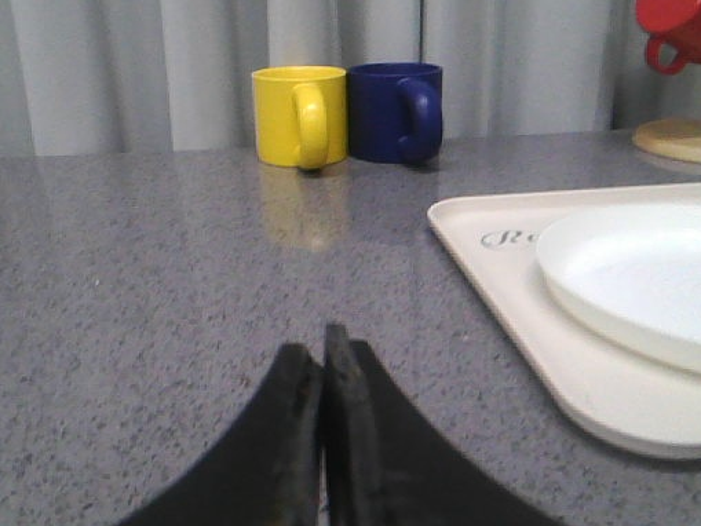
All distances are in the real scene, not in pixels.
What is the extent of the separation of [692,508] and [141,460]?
0.185 metres

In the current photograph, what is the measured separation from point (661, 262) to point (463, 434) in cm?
20.2

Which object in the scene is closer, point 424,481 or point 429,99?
point 424,481

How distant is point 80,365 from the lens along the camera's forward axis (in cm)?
30.5

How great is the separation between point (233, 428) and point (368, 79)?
537mm

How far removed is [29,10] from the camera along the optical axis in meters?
0.607

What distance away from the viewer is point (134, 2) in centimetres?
64.8

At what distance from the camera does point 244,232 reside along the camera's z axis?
459mm

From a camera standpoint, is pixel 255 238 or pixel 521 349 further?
pixel 255 238

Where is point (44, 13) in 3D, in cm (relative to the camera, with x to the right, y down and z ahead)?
(-28.5, -23.3, 61.2)

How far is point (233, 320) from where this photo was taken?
0.342 metres

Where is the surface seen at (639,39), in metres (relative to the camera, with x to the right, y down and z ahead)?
(0.295, -0.229, 0.699)

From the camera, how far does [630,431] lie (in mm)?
245

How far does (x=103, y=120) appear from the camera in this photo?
0.669 m

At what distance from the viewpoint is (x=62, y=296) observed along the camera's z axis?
1.218 feet

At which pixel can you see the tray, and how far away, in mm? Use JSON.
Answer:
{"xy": [504, 263], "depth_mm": 401}

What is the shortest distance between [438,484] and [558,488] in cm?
17.8

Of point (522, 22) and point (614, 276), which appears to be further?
point (522, 22)
